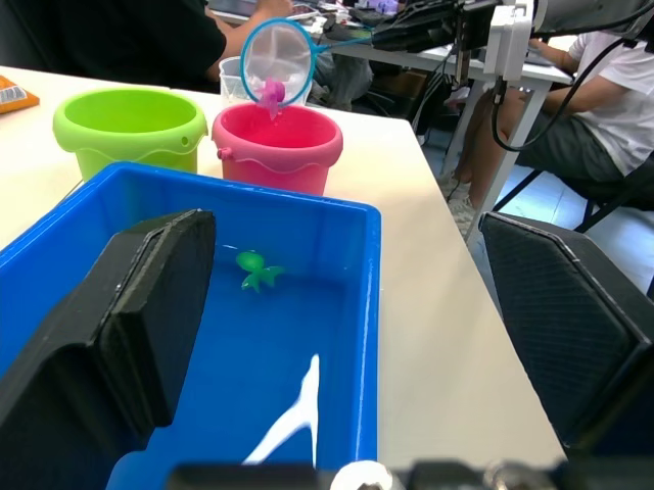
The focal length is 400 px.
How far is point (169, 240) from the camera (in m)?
0.071
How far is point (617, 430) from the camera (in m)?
0.061
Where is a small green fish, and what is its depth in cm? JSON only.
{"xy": [248, 260], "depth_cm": 29.8}
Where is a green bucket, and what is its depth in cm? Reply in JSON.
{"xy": [112, 137], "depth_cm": 29.1}
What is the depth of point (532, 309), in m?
0.077
